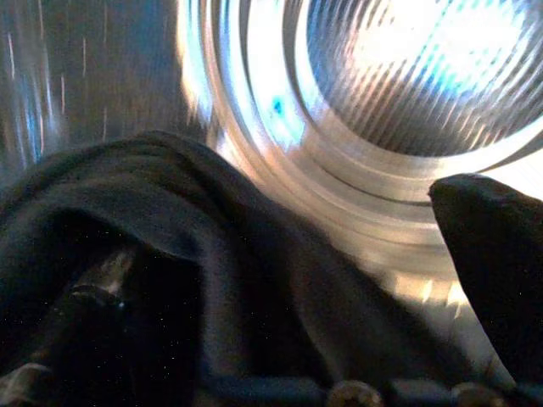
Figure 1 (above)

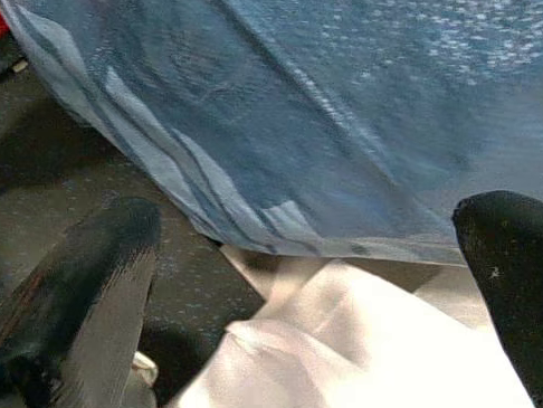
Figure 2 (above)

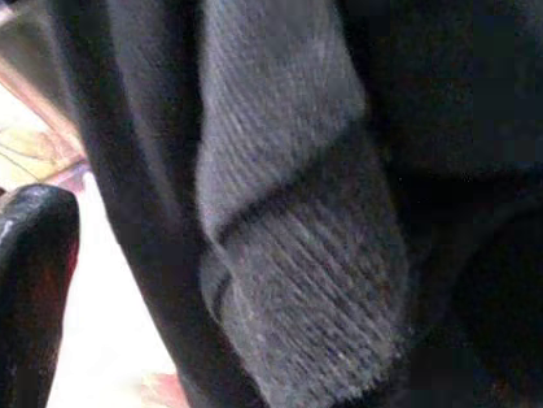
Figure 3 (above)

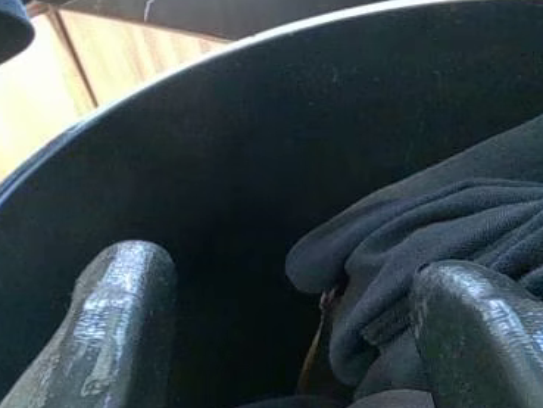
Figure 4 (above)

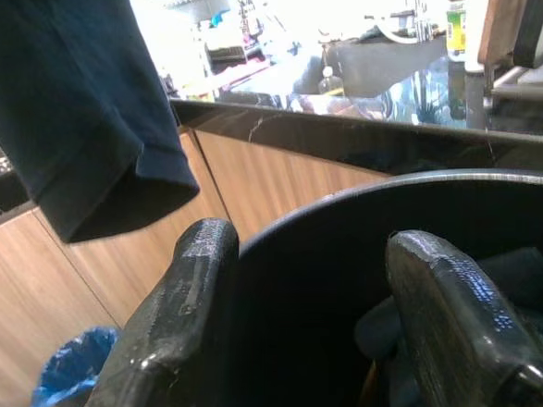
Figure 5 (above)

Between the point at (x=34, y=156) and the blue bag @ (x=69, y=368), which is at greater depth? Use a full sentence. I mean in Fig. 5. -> Between the point at (x=34, y=156) and the blue bag @ (x=69, y=368), the object deeper in the scene is the blue bag @ (x=69, y=368).
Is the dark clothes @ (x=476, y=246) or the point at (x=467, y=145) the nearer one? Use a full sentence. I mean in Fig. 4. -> In the depth comparison of the dark clothes @ (x=476, y=246) and the point at (x=467, y=145), the closer one is the dark clothes @ (x=476, y=246).
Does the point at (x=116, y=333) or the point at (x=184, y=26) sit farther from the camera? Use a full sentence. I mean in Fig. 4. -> Of the point at (x=116, y=333) and the point at (x=184, y=26), the more distant from the viewpoint is the point at (x=184, y=26).
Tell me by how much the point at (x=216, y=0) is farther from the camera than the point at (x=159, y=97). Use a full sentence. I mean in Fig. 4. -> Along the optical axis, the point at (x=216, y=0) is offset behind the point at (x=159, y=97) by 19.5 inches.
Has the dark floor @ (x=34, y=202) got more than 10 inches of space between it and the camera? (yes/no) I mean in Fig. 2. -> Yes
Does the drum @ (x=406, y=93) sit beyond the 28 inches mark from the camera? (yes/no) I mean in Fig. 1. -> No
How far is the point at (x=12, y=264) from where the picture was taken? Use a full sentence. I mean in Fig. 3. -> In camera coordinates, the point at (x=12, y=264) has a depth of 2.5 inches.
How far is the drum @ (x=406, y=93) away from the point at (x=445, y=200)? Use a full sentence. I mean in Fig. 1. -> From the drum @ (x=406, y=93) to the point at (x=445, y=200) it is 14.6 inches.
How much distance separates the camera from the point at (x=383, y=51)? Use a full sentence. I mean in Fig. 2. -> The point at (x=383, y=51) appears at a camera distance of 5.3 inches.
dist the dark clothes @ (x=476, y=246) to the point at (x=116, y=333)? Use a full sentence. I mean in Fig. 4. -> Measured in 3D, the distance from the dark clothes @ (x=476, y=246) to the point at (x=116, y=333) is 6.1 inches.
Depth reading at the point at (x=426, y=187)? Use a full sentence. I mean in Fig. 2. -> The camera is separated from the point at (x=426, y=187) by 6.6 inches.
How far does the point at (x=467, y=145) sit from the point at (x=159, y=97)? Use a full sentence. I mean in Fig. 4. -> Going straight from the point at (x=159, y=97) to the point at (x=467, y=145) covers 5.8 inches.
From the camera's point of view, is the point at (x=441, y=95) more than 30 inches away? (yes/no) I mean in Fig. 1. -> No
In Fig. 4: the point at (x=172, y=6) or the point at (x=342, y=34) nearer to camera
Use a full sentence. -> Between the point at (x=172, y=6) and the point at (x=342, y=34), the one that comes first in depth is the point at (x=342, y=34).
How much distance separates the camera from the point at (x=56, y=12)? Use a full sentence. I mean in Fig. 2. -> In camera coordinates, the point at (x=56, y=12) has a depth of 9.5 inches.
